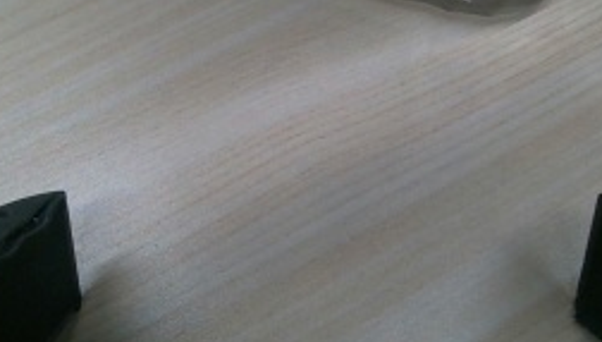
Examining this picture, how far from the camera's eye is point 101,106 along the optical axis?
12.1 centimetres

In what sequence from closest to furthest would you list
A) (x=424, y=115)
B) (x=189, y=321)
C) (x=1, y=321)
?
(x=1, y=321) < (x=189, y=321) < (x=424, y=115)

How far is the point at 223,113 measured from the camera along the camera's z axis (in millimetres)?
121

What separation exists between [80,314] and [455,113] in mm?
93

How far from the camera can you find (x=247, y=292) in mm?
103

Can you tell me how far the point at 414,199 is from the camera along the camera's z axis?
0.372 feet

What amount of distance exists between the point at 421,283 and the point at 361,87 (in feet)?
0.158

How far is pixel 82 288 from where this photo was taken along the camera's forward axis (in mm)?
103

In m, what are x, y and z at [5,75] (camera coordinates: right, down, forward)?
(-0.072, -0.023, 0.124)

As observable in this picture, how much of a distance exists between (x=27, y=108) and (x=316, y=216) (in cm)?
7.3

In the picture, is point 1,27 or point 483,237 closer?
point 483,237

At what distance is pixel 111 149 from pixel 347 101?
56mm

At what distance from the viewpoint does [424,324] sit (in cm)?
10.2

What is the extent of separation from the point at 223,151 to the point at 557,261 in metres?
0.075

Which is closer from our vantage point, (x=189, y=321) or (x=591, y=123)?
(x=189, y=321)

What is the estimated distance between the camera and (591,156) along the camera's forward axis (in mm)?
119

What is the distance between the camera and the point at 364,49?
0.428 ft

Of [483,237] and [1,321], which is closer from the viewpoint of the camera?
[1,321]

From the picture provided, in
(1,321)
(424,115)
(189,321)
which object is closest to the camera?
(1,321)

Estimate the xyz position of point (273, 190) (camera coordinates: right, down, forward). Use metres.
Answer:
(-0.006, 0.004, 0.113)

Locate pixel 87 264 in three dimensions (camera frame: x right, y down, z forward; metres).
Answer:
(-0.044, 0.019, 0.105)

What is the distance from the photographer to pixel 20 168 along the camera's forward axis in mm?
114

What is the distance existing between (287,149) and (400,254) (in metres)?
0.034
